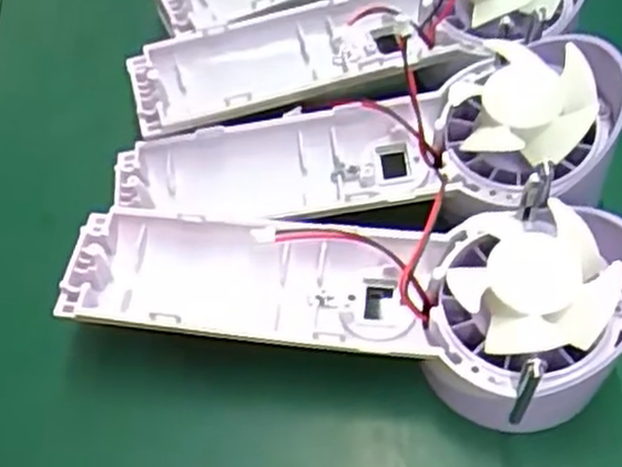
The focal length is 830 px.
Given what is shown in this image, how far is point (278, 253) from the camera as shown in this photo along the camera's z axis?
0.27 metres

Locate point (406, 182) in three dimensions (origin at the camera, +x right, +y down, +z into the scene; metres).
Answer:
(0.034, -0.018, 0.292)

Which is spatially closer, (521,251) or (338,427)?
(521,251)

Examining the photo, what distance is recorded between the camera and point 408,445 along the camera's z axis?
0.26 m

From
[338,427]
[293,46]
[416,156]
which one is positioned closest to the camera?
[338,427]

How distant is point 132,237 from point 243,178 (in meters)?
0.05

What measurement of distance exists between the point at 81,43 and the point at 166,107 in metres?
0.09

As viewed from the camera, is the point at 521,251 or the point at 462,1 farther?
the point at 462,1

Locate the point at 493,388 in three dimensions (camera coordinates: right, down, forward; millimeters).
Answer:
(53, 45, 238)

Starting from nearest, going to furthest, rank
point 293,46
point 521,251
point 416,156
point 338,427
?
point 521,251 → point 338,427 → point 416,156 → point 293,46

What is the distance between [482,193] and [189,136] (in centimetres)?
10.8

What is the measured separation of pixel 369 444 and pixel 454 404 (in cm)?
2.9

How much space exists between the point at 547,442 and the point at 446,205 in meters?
0.08

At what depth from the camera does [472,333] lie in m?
0.26

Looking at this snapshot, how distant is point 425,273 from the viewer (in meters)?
0.27

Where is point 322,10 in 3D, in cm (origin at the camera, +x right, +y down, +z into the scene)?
(0.4, -8.8, 33.3)

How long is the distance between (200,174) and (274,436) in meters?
0.10

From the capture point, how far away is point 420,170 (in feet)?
0.97

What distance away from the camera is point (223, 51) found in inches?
12.90

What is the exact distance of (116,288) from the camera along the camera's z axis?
0.28 m

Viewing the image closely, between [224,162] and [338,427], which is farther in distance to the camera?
[224,162]

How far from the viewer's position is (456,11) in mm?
325

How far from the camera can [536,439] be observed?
25.8cm
